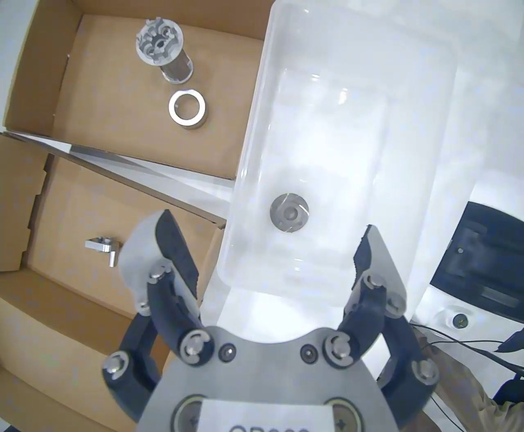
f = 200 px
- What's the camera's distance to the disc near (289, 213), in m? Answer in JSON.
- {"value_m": 0.268}
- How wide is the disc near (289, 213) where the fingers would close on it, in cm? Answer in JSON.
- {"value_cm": 5.3}
